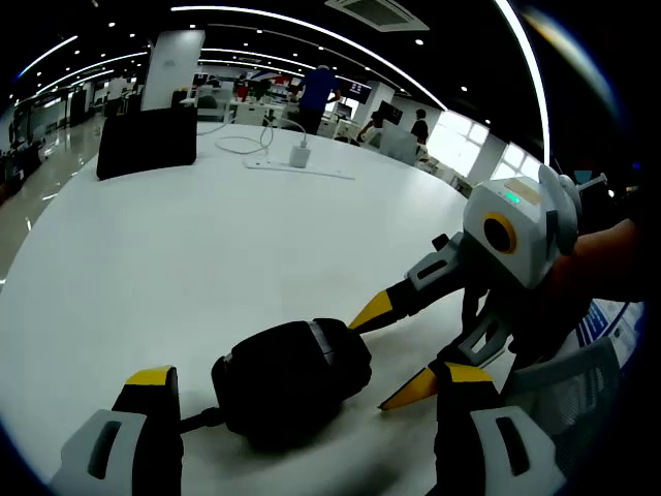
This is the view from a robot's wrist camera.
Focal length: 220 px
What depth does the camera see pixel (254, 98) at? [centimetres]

About 282.5 cm.

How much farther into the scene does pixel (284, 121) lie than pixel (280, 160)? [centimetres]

About 242.3 cm.

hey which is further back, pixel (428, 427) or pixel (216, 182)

The farther one is pixel (216, 182).

